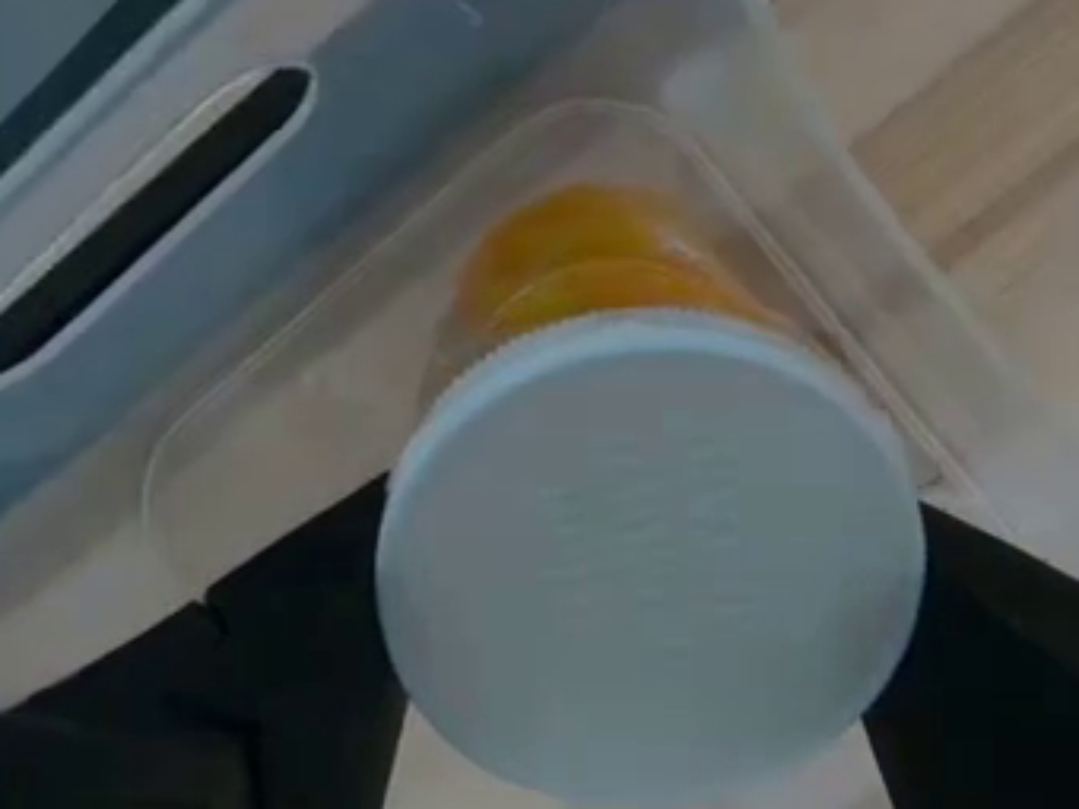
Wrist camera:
- How much jaw opening does the white cap require (centimeters)?
- 4 cm
